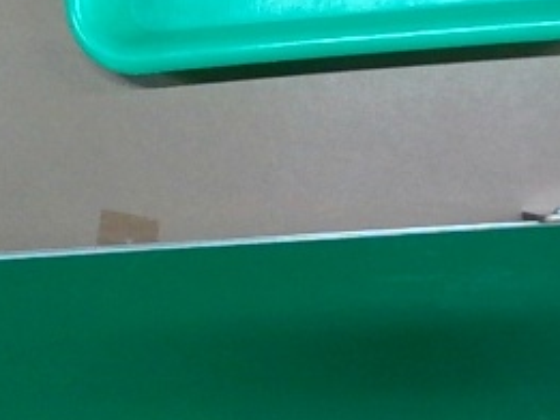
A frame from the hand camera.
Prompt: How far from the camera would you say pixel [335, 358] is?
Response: 0.320 m

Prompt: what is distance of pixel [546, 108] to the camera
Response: 0.365 m

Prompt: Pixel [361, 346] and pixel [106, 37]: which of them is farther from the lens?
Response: pixel [106, 37]

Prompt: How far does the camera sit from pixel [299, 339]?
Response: 0.323 m

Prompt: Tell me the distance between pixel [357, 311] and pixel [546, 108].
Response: 0.132 m

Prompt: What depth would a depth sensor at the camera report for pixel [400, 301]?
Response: 0.314 m

